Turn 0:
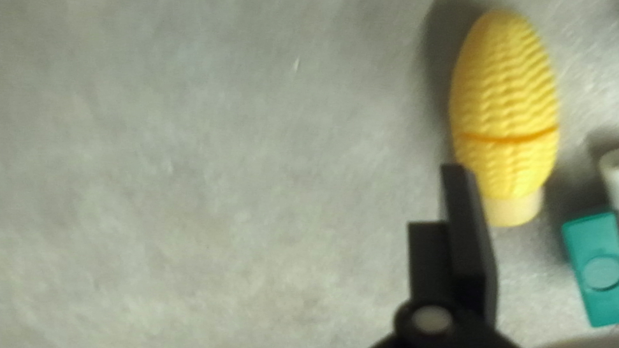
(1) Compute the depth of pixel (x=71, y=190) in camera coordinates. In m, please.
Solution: About 0.312 m.
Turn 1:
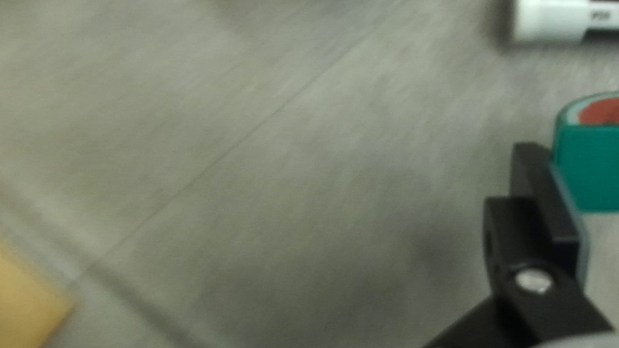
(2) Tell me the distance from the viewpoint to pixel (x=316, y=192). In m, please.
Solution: About 0.205 m.
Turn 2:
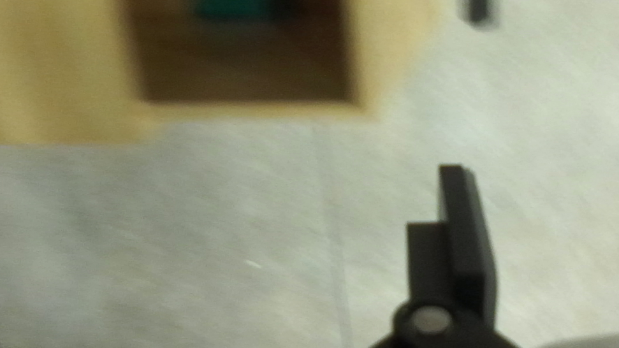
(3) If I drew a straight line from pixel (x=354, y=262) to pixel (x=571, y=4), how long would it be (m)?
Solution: About 0.218 m.
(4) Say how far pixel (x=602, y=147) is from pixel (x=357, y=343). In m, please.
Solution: About 0.226 m.
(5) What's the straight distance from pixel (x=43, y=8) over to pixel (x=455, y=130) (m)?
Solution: About 0.225 m.
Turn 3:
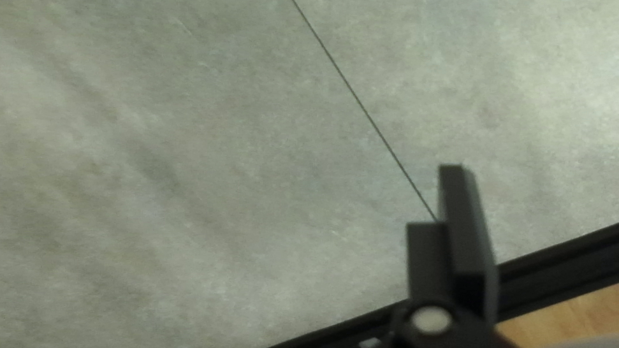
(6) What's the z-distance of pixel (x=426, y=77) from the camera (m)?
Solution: About 0.271 m.
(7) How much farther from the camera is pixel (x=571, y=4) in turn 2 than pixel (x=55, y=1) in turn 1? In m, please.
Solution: 0.147 m.
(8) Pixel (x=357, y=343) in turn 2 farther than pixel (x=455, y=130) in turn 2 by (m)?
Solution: About 0.098 m.
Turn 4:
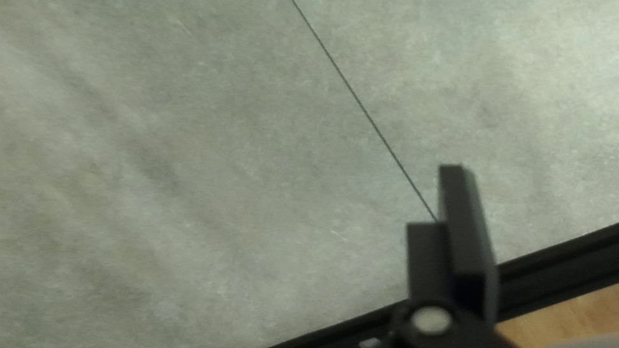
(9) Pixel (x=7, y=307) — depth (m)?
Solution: About 0.355 m.
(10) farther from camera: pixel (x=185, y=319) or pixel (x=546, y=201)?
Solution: Pixel (x=185, y=319).
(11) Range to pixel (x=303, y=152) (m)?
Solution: About 0.289 m.
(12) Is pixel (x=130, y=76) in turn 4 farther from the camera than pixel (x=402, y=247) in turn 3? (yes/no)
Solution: No.
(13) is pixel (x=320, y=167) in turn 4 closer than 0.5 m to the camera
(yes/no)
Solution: Yes.
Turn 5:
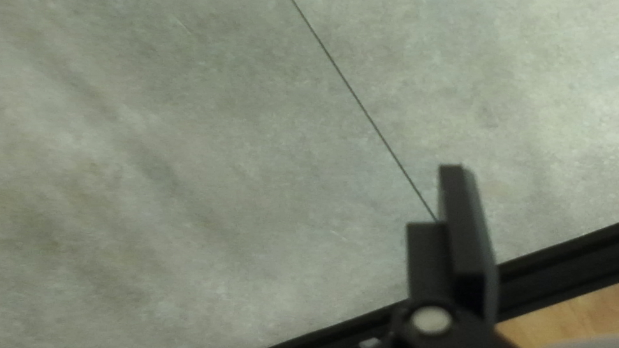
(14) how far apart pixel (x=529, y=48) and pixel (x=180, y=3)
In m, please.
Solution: About 0.129 m.
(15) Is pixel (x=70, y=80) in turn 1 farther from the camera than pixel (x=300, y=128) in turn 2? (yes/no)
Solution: No.
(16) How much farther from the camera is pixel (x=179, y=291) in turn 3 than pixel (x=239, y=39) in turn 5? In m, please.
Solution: 0.100 m.
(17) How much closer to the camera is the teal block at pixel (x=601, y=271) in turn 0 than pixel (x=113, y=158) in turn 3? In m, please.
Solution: 0.054 m.
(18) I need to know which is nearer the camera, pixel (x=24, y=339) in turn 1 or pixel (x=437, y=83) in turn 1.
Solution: Pixel (x=437, y=83) in turn 1.
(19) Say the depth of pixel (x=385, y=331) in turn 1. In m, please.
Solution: About 0.222 m.
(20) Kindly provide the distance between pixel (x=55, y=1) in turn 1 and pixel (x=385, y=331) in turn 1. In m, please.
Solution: About 0.135 m.
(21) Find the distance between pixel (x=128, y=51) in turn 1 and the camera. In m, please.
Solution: About 0.196 m.
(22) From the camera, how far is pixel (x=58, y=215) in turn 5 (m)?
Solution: About 0.318 m.
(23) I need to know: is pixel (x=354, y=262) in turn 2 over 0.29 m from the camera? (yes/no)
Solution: Yes.
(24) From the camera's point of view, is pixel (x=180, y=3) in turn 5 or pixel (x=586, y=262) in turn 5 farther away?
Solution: Pixel (x=586, y=262) in turn 5.
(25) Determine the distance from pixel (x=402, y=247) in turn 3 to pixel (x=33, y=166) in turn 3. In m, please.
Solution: About 0.167 m.
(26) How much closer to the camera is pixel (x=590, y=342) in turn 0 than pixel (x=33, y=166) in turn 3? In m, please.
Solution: 0.244 m.
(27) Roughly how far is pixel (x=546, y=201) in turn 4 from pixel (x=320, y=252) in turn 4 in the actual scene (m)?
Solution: About 0.106 m.
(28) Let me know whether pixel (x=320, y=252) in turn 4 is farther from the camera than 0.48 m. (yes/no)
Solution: No.
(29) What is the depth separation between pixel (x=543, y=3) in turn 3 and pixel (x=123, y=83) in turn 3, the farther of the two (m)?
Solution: About 0.043 m.
